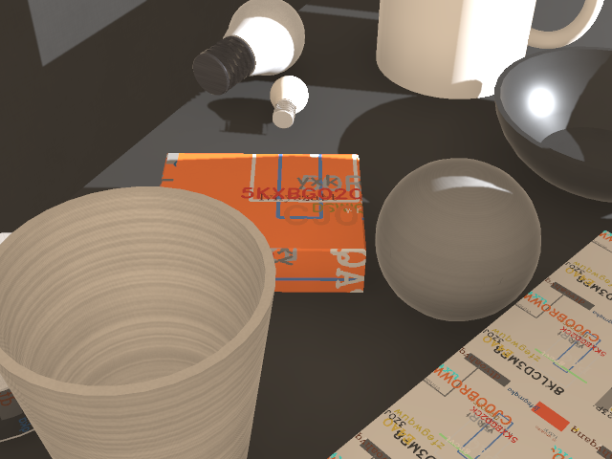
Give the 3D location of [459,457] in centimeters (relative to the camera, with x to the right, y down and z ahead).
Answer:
(4.9, 7.3, 26.6)

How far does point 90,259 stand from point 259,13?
247mm

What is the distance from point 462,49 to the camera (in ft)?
1.53

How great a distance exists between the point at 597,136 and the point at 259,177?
0.19m

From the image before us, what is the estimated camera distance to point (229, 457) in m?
0.26

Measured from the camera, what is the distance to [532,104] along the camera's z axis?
1.482 feet

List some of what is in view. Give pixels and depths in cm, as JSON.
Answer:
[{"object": "bulb", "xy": [251, 46], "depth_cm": 46.7}]

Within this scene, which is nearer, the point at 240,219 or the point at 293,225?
the point at 240,219

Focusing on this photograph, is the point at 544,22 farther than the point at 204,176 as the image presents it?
Yes

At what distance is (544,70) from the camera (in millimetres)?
454

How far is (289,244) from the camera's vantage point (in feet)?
1.15

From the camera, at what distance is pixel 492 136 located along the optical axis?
0.46m

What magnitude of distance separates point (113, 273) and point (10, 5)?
587mm

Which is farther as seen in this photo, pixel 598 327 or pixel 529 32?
pixel 529 32

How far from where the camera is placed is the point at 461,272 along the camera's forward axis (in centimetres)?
30.9

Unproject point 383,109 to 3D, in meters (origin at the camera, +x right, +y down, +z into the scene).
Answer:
(0.045, -0.069, 0.477)

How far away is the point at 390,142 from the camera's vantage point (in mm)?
452

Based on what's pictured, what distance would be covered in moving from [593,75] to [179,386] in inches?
13.36
